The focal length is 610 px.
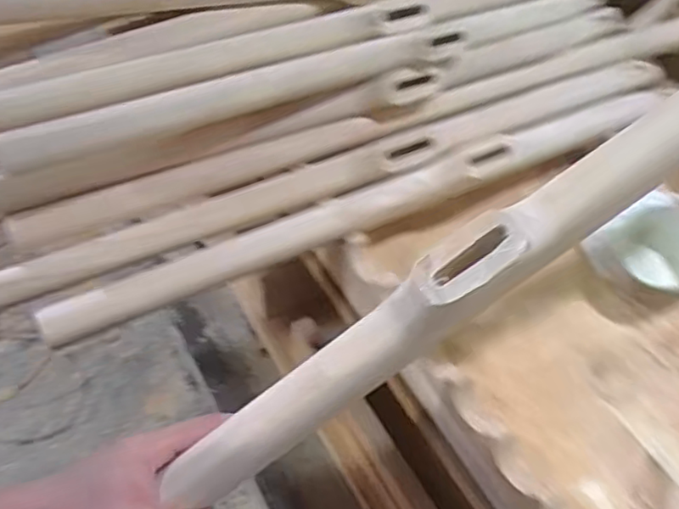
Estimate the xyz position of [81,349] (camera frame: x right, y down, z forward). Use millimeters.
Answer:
(-636, 236, 1515)

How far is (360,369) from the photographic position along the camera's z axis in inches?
13.59

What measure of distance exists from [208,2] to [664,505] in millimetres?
569

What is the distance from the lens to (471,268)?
324 millimetres

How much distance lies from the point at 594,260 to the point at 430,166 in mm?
191

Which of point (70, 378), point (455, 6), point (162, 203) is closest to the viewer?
point (162, 203)

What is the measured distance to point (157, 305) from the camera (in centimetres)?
47.4

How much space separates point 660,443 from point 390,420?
0.230 m

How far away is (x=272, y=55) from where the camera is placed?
54.1 cm

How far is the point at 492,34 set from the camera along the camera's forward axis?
2.132 feet

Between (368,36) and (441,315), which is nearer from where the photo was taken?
(441,315)

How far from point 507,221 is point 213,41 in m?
0.345

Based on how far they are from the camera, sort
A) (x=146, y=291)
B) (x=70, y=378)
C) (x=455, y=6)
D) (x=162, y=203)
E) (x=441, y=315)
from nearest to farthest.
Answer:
(x=441, y=315), (x=146, y=291), (x=162, y=203), (x=455, y=6), (x=70, y=378)

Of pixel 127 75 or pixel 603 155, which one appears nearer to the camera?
pixel 603 155

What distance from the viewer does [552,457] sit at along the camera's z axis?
0.484 metres

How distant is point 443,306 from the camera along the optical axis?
0.325m

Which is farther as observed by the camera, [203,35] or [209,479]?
[203,35]

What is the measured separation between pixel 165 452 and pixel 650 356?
0.424 m

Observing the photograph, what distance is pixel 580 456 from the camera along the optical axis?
1.593ft

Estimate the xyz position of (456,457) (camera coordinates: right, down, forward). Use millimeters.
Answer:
(94, 164, 495)

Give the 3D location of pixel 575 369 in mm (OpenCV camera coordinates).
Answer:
(204, 99, 531)

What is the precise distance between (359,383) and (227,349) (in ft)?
1.416

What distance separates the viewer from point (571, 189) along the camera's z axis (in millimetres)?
332
